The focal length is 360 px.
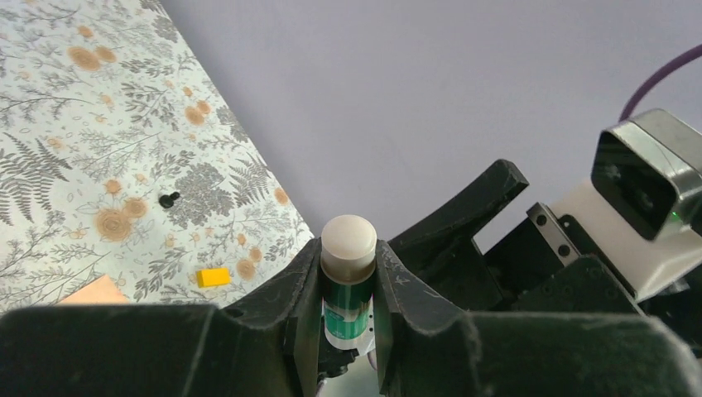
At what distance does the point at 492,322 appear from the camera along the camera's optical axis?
3.4 cm

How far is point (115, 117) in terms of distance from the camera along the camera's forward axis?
0.528 metres

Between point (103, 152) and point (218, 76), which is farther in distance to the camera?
point (218, 76)

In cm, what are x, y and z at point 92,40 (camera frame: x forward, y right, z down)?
(54.8, -40.5, -25.1)

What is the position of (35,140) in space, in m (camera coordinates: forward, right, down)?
(0.426, -0.384, -0.075)

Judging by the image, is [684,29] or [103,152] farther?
[684,29]

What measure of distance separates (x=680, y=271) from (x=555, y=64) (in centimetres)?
57.0

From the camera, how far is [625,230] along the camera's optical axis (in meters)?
0.163

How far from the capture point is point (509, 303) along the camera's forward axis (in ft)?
0.638

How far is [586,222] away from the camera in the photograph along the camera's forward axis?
0.177m

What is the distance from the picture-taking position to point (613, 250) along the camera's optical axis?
16.5 cm

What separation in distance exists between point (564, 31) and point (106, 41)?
29.64 inches

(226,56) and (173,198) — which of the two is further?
(226,56)

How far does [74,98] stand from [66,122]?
44 millimetres

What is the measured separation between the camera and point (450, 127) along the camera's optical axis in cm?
69.8

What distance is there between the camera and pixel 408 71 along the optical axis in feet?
2.226

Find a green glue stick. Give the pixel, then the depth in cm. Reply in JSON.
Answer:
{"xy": [348, 285], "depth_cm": 11.8}

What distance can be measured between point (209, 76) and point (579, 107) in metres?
0.740
